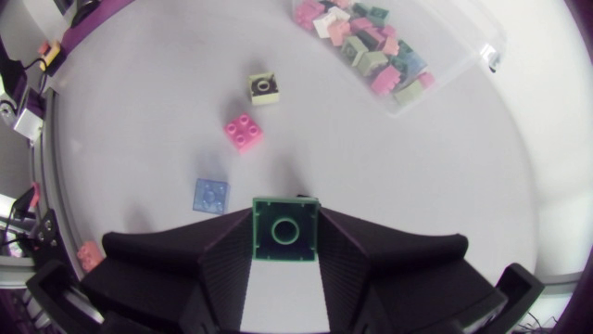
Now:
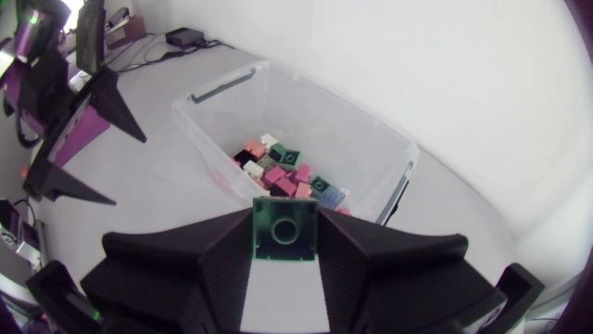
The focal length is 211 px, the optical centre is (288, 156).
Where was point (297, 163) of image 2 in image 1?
[386, 20]
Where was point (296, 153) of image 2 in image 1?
[385, 11]
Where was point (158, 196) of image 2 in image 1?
[218, 29]
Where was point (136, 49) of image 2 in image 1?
out of view
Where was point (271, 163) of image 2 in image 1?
[357, 15]
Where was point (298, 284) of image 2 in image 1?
[384, 136]
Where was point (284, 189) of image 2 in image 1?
[374, 36]
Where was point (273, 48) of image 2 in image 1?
out of view
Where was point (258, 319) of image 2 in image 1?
[337, 172]
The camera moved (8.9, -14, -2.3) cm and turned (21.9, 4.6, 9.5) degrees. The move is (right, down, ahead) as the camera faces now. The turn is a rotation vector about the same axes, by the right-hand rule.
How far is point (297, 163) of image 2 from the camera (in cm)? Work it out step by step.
In image 1: (386, 20)
Lens distortion: too large to triangulate
Depth ≈ 36.3 cm
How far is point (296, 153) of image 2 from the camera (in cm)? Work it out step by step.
In image 1: (385, 11)
Lens distortion: too large to triangulate
Depth ≈ 37.2 cm
